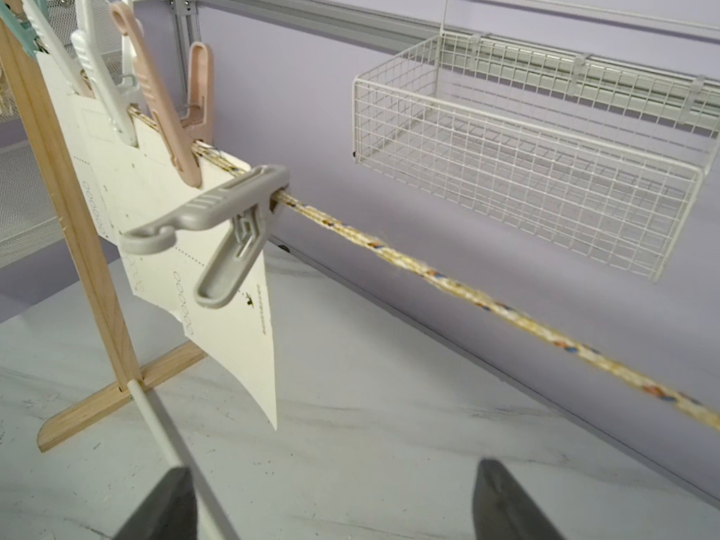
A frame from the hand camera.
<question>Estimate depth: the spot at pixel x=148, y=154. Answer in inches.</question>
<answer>Close to 9.4 in.</answer>
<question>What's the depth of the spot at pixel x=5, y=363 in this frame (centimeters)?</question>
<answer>It's about 63.3 cm away.</answer>
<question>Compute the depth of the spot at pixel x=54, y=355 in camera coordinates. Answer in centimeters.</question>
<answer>I'd say 64.9 cm.</answer>
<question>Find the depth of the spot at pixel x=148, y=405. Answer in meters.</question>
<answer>Depth: 0.579 m.</answer>
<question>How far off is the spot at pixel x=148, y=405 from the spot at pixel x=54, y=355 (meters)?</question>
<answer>Somewhere around 0.188 m.</answer>
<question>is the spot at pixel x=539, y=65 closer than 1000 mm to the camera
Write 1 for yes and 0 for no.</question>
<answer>1</answer>
